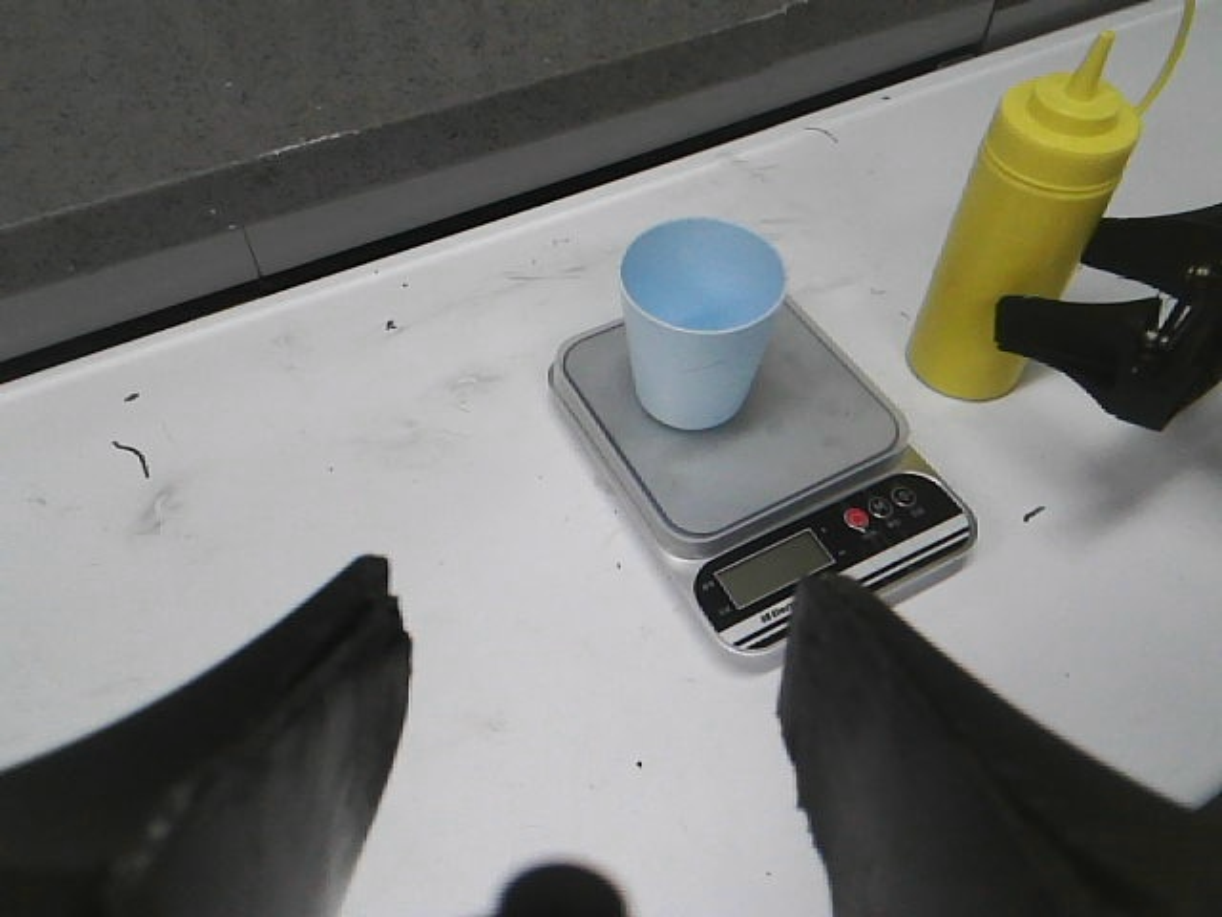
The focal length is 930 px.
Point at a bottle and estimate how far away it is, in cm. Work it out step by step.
Position in the image: (1062, 134)
Edges: (966, 185), (1086, 239)
Span in the image = √((1086 − 966)² + (239 − 185)²) = 132 px
Physical span ≈ 6.0 cm
Depth = focal length × physical span ÷ span in the image = 930 × 6.0 ÷ 132 = 42.3 cm
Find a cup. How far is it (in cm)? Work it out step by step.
Position in the image: (701, 281)
Edges: (702, 218), (702, 428)
Span in the image = 428 − 218 = 210 px
Physical span ≈ 10.0 cm
Depth = focal length × physical span ÷ span in the image = 930 × 10.0 ÷ 210 = 44.3 cm
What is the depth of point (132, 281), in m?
0.534
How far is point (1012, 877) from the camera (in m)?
0.071
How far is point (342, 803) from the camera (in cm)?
9.6
